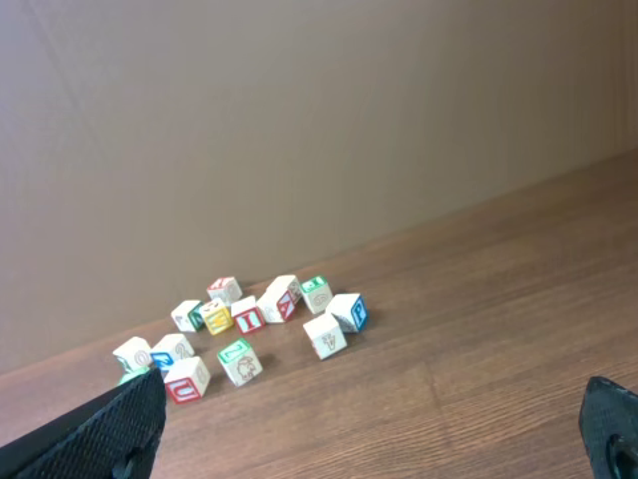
If a conveyor moved the green-and-white cube at (314, 288) sideways until it reached the gripper, would it carry the green-and-white cube at (314, 288) left or right in the camera image?

right

Which word, right or left, makes 'the baseball cube at (237, 357) is not to the ___ of the gripper' true from the camera's view?

right

